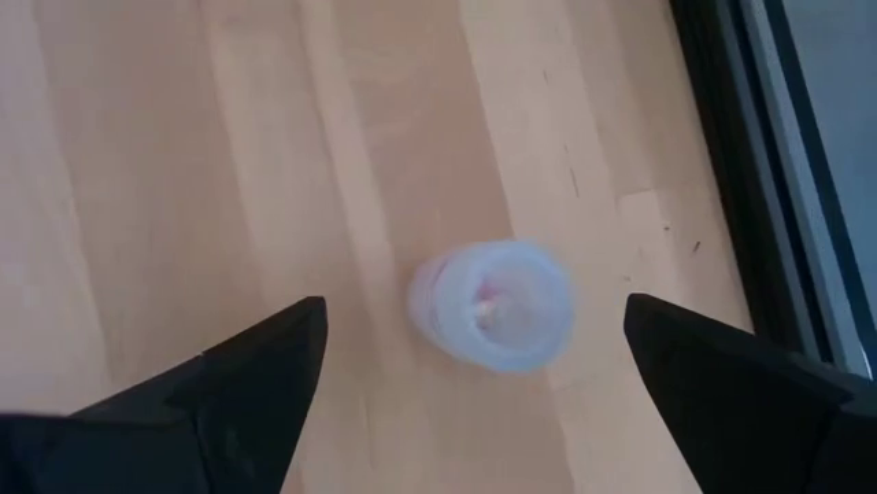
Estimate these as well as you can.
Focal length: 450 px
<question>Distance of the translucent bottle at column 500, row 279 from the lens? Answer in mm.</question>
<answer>Its depth is about 110 mm.</answer>
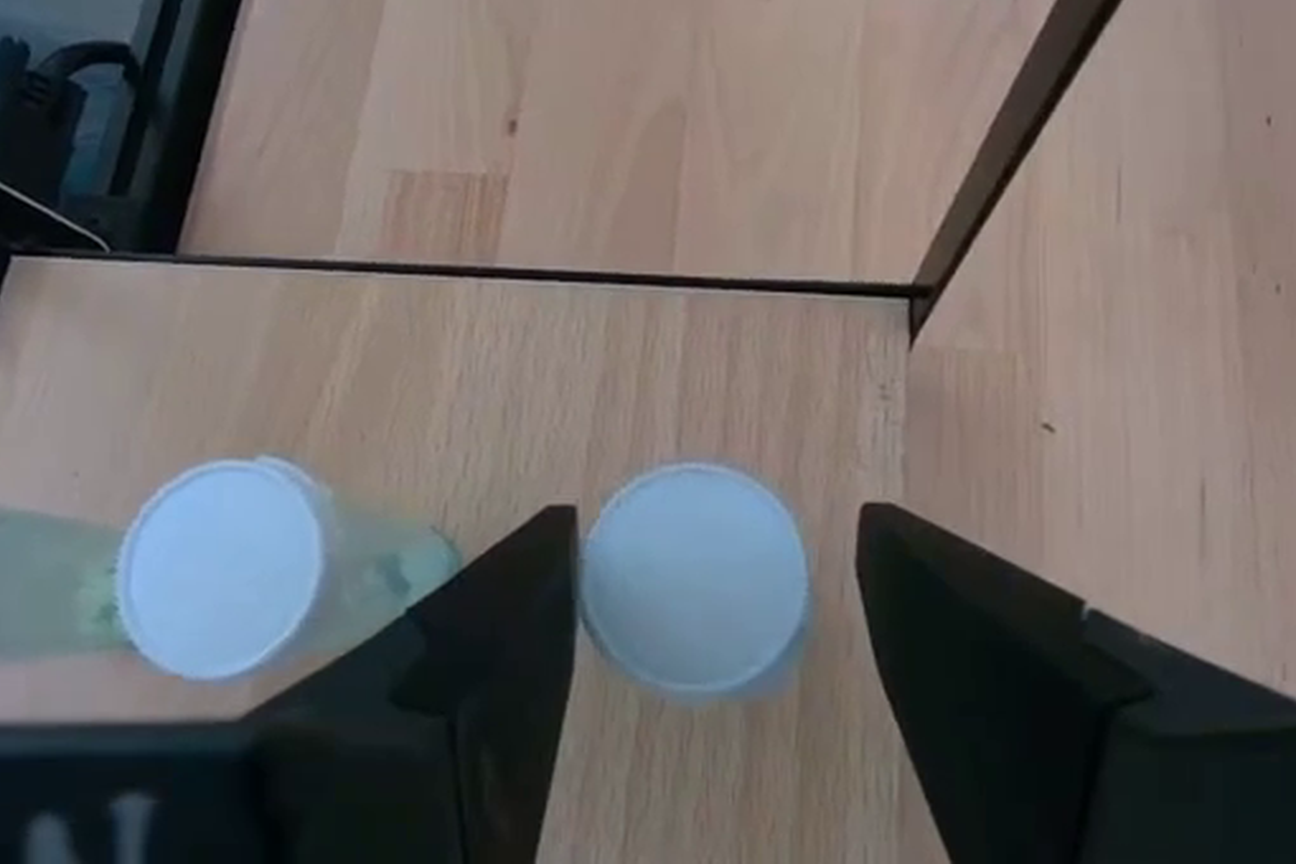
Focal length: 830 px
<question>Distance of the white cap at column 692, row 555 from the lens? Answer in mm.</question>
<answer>Its depth is about 95 mm.</answer>
